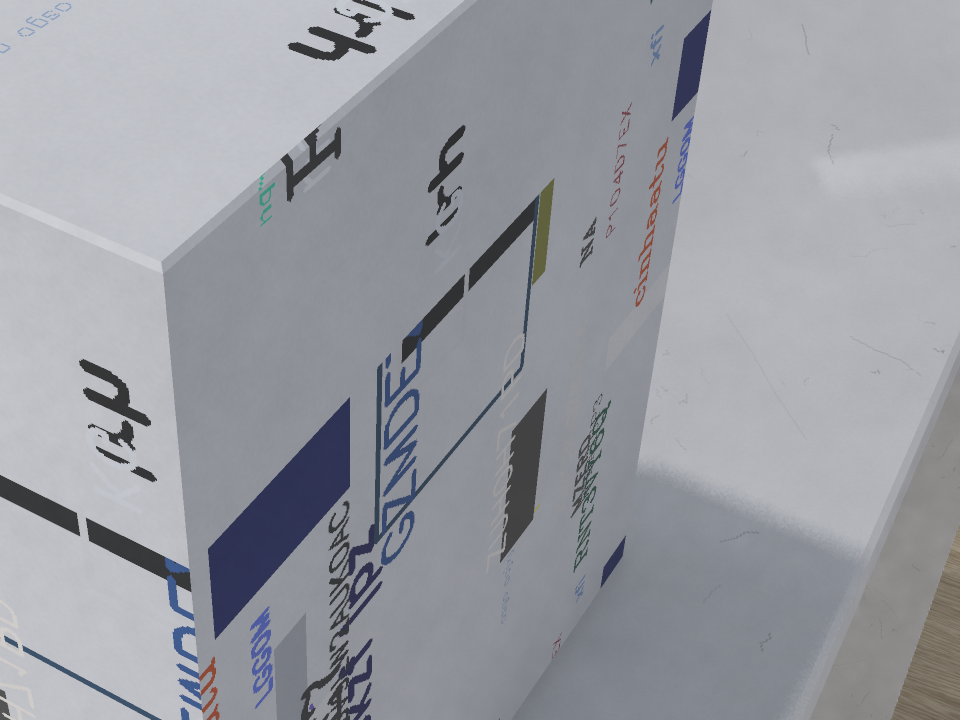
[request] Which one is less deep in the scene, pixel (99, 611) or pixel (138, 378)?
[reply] Pixel (138, 378).
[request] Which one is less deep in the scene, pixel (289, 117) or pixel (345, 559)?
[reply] Pixel (289, 117).
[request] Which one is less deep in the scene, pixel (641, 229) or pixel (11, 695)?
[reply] Pixel (11, 695).
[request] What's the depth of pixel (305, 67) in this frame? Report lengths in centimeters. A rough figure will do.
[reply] Approx. 22 cm.
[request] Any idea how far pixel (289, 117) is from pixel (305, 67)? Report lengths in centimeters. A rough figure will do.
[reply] Approx. 1 cm.
